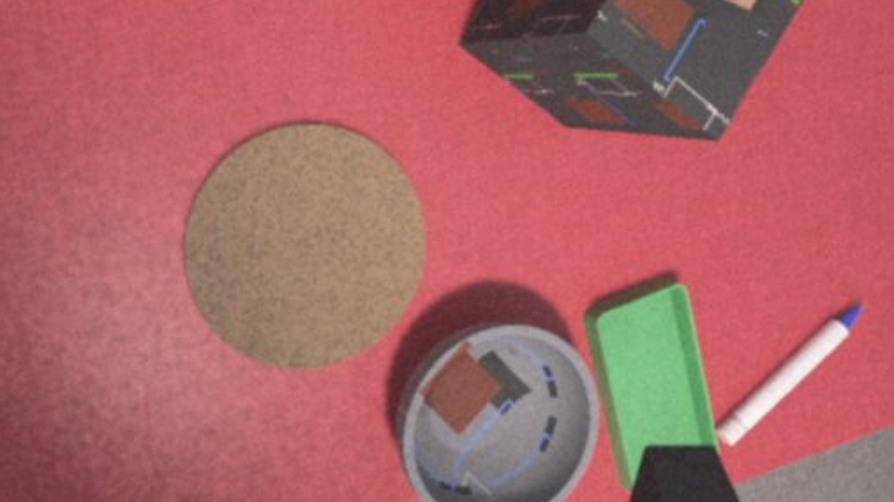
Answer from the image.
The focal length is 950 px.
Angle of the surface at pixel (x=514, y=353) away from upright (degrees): 50 degrees
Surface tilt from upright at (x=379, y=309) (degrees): 90 degrees
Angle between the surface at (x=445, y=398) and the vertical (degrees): 90 degrees
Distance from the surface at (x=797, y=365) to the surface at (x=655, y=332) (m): 0.08 metres
